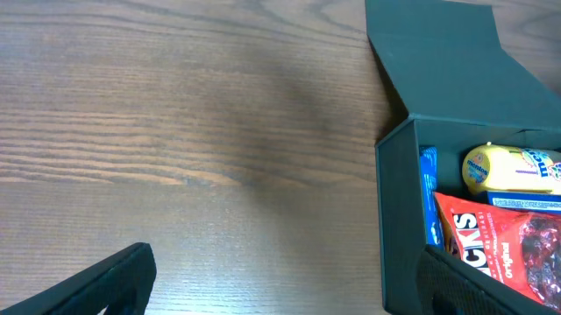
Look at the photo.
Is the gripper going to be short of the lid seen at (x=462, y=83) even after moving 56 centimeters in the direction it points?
No.
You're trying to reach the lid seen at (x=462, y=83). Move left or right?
Right.
